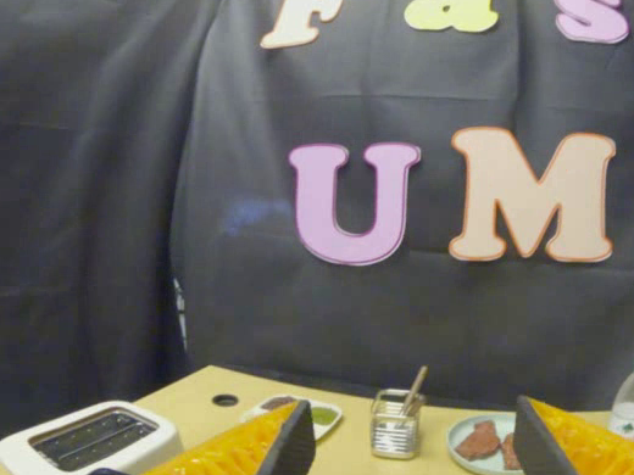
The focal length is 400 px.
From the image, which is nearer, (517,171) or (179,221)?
(517,171)

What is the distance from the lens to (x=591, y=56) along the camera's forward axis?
67.3 cm

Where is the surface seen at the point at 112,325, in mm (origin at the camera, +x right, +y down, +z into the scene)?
(-516, 231, 871)

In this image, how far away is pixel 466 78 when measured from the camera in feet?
2.574

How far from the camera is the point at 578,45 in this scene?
26.94 inches

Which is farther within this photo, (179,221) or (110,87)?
(179,221)

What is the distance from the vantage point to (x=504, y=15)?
74.6 cm

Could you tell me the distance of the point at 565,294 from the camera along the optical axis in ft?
2.307

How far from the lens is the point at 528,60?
0.732 meters

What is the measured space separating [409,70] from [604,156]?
19.45 inches

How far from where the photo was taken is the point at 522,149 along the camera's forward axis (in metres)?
0.740

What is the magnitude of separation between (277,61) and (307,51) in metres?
0.086

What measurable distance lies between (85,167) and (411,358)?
893 mm

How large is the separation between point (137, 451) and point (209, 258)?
72.7 cm

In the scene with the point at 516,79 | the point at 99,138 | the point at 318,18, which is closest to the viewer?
the point at 516,79

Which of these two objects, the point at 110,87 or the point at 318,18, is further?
the point at 318,18

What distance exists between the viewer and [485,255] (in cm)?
76.6

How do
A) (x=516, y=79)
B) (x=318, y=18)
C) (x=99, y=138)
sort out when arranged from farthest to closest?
(x=318, y=18)
(x=99, y=138)
(x=516, y=79)

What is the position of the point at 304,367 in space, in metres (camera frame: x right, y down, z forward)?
(-0.043, 0.351, 0.913)

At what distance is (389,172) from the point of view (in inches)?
33.17

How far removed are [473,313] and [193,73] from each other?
3.413ft

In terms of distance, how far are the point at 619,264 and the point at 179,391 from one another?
38.00 inches

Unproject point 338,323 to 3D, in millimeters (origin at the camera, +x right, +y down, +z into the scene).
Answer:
(43, 222, 886)
